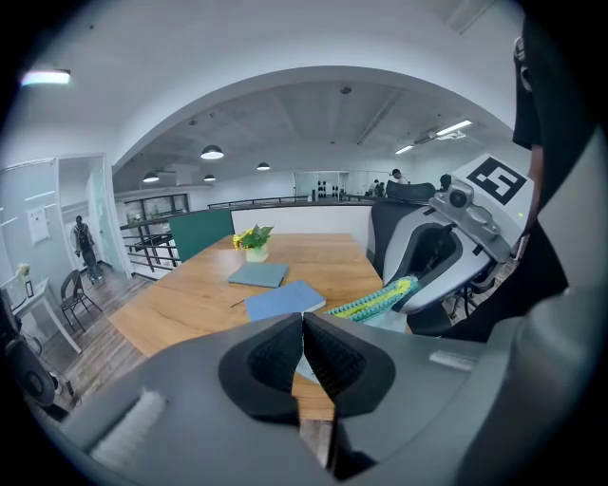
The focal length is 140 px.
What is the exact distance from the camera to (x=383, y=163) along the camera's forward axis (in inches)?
192.06

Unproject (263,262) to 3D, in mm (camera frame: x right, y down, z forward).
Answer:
(-184, 98, 653)

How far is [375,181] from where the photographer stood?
202.60 inches

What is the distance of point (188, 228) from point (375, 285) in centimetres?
143.9

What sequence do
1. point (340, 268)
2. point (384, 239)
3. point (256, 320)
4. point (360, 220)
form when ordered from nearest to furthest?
1. point (256, 320)
2. point (340, 268)
3. point (384, 239)
4. point (360, 220)

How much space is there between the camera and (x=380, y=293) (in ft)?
0.317

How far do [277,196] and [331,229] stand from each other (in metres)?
5.023

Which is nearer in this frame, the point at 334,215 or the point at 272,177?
the point at 334,215

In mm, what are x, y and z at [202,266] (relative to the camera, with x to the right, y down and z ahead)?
(-505, 125, 632)

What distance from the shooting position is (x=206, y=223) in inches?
42.62

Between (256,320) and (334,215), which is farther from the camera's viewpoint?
(334,215)

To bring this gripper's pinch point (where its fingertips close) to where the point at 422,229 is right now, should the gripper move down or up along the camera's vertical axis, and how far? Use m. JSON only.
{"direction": "up", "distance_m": 0.066}

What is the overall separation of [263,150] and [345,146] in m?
3.172

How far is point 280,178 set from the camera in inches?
209.88

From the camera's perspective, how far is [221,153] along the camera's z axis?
2521 mm

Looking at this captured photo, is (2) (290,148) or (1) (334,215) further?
(2) (290,148)

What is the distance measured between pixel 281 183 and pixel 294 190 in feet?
1.936

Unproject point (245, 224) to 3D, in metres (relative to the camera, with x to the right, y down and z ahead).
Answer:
(-0.460, -0.137, 1.098)

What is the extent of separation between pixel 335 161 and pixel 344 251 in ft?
17.879

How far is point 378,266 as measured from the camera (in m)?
0.913

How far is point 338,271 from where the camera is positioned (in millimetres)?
553

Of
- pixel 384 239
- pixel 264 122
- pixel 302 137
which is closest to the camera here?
pixel 384 239

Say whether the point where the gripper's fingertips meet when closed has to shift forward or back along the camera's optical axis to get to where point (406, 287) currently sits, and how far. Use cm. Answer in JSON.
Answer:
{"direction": "back", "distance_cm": 1.9}

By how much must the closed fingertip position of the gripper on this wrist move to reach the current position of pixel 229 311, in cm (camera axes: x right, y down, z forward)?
(-22.4, 15.3, 25.9)

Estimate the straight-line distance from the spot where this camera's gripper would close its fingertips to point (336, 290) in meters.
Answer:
0.371

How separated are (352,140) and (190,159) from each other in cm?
635.2

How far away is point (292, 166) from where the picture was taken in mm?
5157
